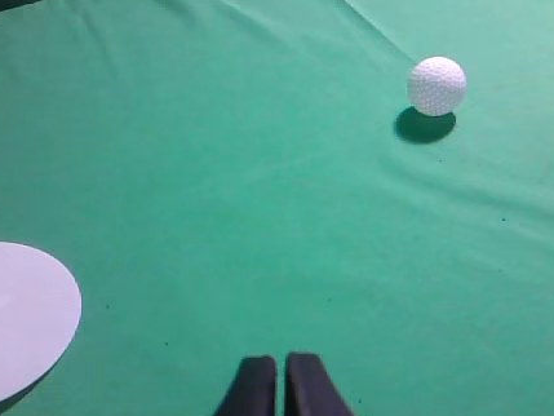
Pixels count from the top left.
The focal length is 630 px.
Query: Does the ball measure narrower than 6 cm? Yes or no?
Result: yes
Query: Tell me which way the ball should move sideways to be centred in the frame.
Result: left
